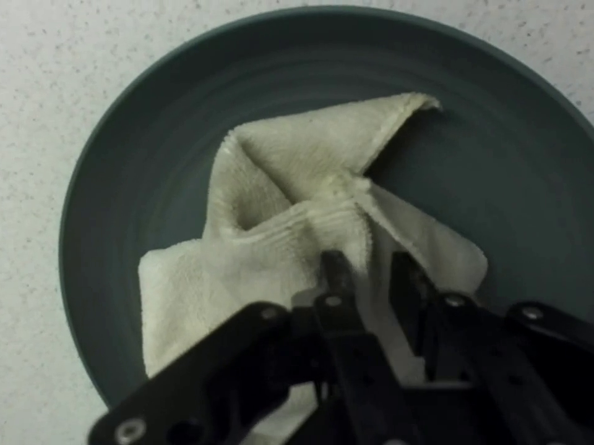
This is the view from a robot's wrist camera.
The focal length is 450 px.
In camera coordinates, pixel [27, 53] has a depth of 22.6 centimetres.
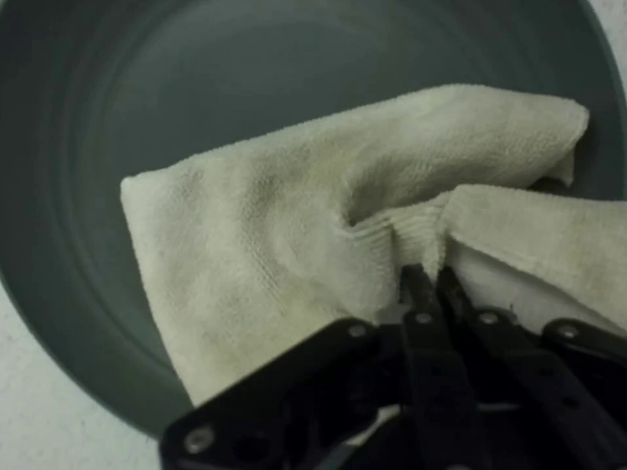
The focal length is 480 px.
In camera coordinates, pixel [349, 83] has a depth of 20.0 centimetres.
